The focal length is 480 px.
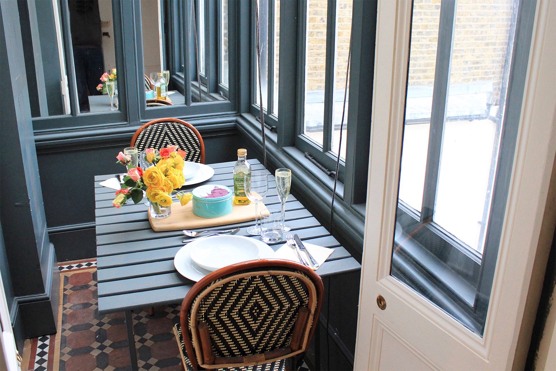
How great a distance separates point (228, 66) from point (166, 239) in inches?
72.0

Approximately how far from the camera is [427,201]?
129 cm

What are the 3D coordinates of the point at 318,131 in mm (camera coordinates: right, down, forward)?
(200, -266, 2359)

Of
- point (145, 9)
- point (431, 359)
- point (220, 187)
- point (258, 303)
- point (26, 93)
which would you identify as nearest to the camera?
point (431, 359)

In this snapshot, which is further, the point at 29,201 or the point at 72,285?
the point at 72,285

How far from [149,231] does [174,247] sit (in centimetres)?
18

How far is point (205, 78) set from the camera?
3.55 m

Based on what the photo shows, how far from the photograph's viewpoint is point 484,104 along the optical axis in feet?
3.66

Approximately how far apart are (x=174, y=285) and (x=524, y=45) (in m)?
1.13

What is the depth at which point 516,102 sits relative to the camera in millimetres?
964

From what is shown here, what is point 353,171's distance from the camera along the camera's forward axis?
1812 millimetres

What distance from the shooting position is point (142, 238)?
178 centimetres

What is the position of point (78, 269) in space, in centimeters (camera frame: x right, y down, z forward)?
(-123, 52, 296)

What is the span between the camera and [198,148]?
8.89ft

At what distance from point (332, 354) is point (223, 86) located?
6.74 ft

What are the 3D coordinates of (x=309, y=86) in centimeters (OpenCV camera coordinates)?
(15, -49, 236)

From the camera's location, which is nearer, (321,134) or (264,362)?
(264,362)

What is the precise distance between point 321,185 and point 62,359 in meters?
1.42

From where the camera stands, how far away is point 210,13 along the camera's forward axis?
3285mm

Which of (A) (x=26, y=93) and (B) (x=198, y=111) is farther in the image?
(B) (x=198, y=111)

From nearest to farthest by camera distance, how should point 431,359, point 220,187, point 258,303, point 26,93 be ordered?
point 431,359 < point 258,303 < point 220,187 < point 26,93

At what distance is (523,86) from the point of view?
0.92 meters

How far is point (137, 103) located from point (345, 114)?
152 centimetres
